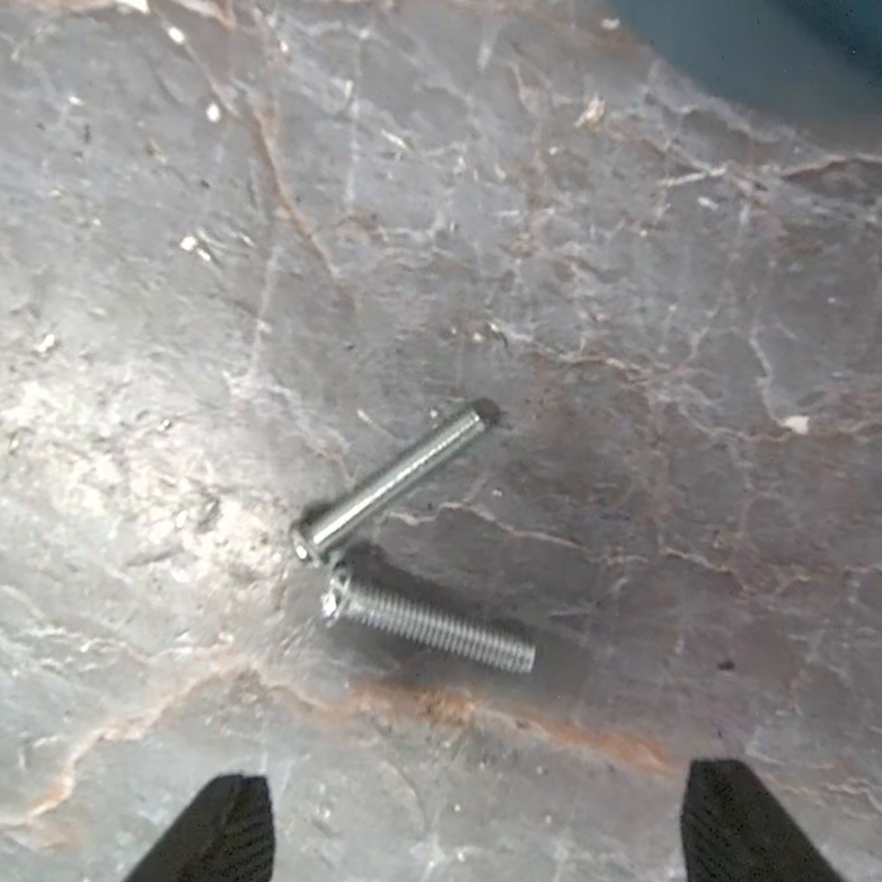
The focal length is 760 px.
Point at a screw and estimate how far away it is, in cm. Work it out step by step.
Position in the image: (354, 602)
Opposite edges: (325, 592), (532, 645)
Size in pixels = sqrt((532 - 325)**2 + (645 - 592)**2) = 214 px
True size ~ 3.3 cm
Distance from the camera = focal length * true size / size in pixels = 760 * 3.3 / 214 = 11.7 cm
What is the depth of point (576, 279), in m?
0.112
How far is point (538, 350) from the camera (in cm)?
11.4
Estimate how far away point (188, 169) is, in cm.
10.8
